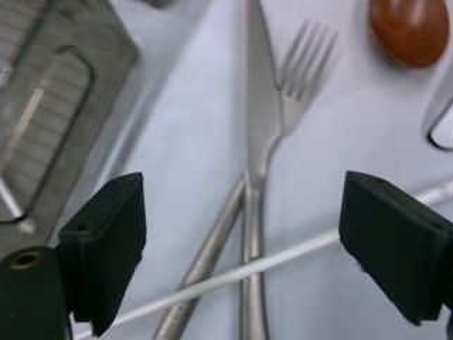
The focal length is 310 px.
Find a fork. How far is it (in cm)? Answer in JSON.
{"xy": [297, 84], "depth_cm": 18.0}
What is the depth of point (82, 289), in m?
0.067
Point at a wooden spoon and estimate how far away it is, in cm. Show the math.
Position in the image: (408, 21)
Edge pixels: (374, 34), (448, 34)
Size in pixels = 448 - 374 = 74 px
Physical size: about 3.7 cm
Depth = focal length * physical size / size in pixels = 310 * 3.7 / 74 = 15.5 cm
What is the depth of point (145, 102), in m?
0.186
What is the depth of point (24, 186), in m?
0.178
